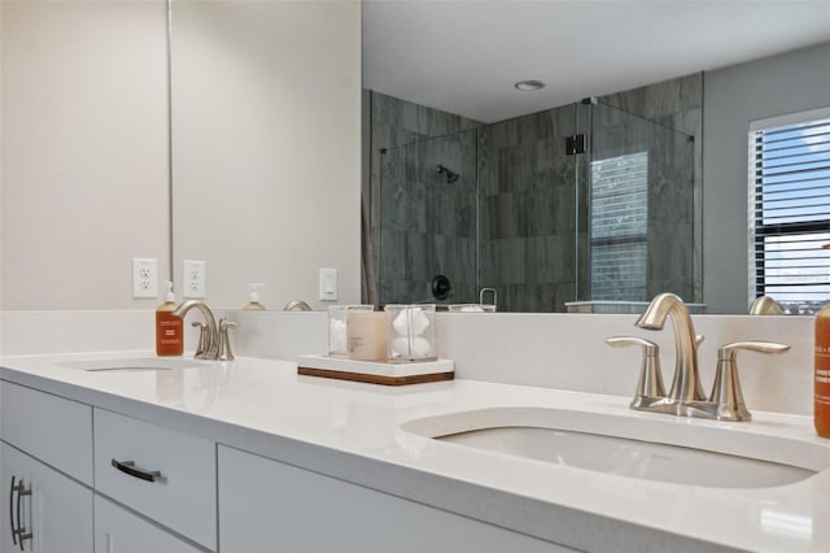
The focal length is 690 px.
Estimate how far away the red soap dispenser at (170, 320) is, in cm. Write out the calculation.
Endpoints: (168, 282), (170, 356)
True size: about 20.7 cm
Size in the image = sqrt((170 - 168)^2 + (356 - 282)^2) = 74 px
Distance = focal length * true size / size in the image = 690 * 20.7 / 74 = 193.0 cm
